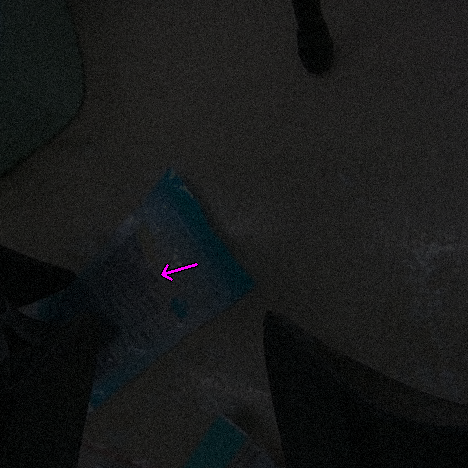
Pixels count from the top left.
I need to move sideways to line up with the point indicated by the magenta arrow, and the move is 12 millimetres left.
